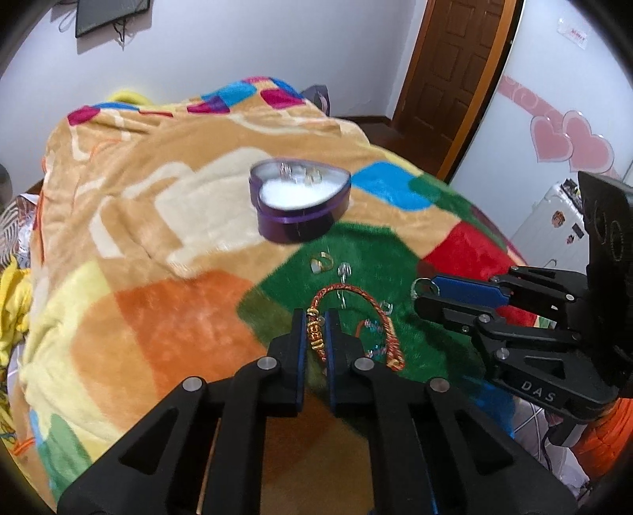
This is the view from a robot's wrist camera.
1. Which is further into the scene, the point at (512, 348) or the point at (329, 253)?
point at (329, 253)
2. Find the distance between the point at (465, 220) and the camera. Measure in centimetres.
26.6
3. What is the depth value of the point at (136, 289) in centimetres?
13.1
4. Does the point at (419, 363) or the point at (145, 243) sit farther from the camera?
point at (145, 243)
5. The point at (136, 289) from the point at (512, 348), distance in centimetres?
22.6
